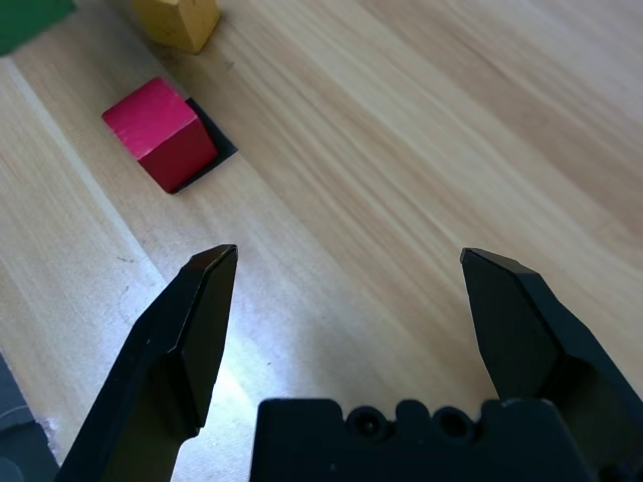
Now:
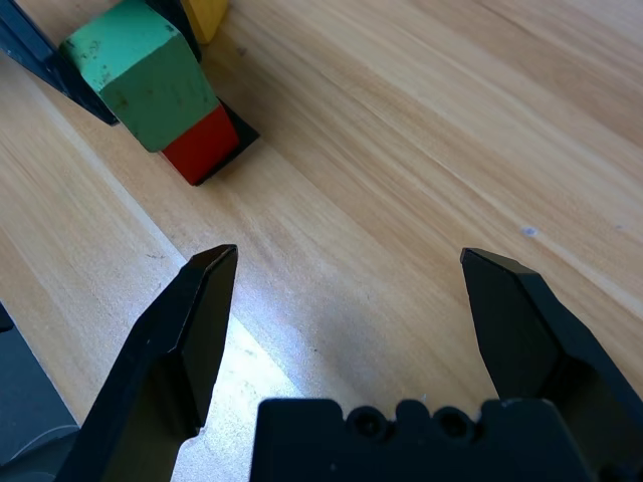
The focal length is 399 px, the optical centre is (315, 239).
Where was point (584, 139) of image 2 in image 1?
[541, 183]
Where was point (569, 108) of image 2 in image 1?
[531, 153]
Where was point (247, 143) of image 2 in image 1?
[225, 156]
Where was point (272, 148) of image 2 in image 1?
[248, 163]
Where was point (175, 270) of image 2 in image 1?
[143, 275]
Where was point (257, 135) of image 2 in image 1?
[235, 149]
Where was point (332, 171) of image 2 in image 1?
[303, 192]
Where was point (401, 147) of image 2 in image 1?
[371, 174]
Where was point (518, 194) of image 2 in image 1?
[475, 230]
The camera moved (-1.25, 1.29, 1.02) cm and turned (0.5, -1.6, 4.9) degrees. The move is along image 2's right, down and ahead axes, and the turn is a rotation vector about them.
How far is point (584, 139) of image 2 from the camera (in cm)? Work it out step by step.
Match in image 1: (541, 183)
Lens distortion: small
Without the rotation = (541, 183) rotated by (-0.5, 1.6, -4.9) degrees = (550, 166)
Shift in x = 550 - 584 = -34 px
Pixels from centre = 550 - 315 = 235 px
Depth = (focal length · move right - pixels from centre · move ahead) / shift = (399 · (-1.25) - 235 · 1.02) / (-34) = (-498.75 - 239.7) / (-34) = -738.45 / (-34) = 21.7 cm
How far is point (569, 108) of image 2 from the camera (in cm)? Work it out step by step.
Match in image 1: (531, 153)
Lens distortion: small
Without the rotation = (531, 153) rotated by (-0.5, 1.6, -4.9) degrees = (537, 136)
Shift in x = 537 - 569 = -32 px
Pixels from centre = 537 - 315 = 222 px
Depth = (focal length · move right - pixels from centre · move ahead) / shift = (399 · (-1.25) - 222 · 1.02) / (-32) = (-498.75 - 226.44) / (-32) = -725.19 / (-32) = 22.7 cm
